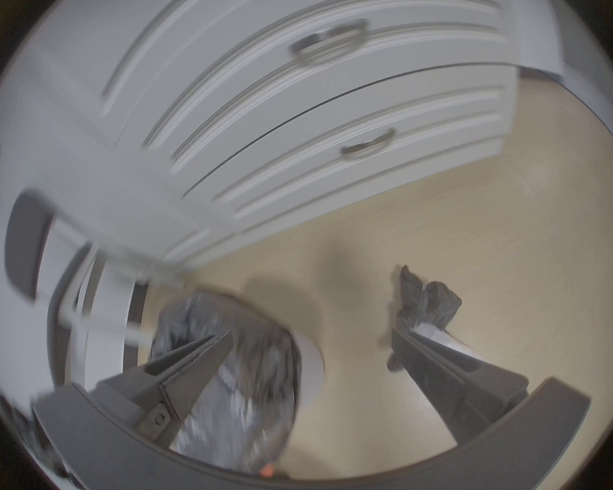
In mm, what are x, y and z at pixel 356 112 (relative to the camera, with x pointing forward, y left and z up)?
(235, -80, 215)

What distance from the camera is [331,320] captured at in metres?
0.340

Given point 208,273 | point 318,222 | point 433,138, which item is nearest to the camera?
point 433,138

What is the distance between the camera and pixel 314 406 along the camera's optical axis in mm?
268

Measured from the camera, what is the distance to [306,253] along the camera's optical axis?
0.443 m

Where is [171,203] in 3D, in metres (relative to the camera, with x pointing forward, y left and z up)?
(0.346, 0.324, 0.099)

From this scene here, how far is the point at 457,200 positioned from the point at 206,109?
52.2 centimetres

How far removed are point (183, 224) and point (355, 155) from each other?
46.3 cm

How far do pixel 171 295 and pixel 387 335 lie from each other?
903 millimetres

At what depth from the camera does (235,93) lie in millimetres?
190

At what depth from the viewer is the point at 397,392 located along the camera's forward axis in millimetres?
222

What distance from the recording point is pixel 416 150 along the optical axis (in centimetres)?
29.8

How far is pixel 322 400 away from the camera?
26.9cm

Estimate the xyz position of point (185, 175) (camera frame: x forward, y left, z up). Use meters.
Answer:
(0.291, 0.243, 0.141)

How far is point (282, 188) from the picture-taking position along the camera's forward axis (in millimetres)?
367

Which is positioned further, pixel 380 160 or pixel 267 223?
pixel 267 223

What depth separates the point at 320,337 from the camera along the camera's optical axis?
0.333m

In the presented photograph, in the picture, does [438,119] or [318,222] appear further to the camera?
[318,222]

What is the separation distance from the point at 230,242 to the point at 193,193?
0.222 m

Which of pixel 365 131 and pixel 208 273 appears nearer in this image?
pixel 365 131

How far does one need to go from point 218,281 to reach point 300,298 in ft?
1.090

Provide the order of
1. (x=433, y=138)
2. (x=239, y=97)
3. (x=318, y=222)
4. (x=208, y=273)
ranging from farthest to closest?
1. (x=208, y=273)
2. (x=318, y=222)
3. (x=433, y=138)
4. (x=239, y=97)

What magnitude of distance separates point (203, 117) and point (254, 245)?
0.393 meters
